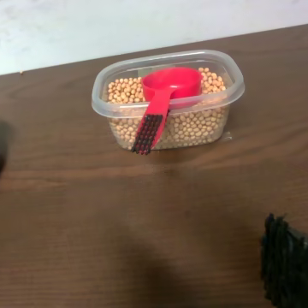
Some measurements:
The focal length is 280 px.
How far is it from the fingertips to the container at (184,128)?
Approximately 22.2 cm.
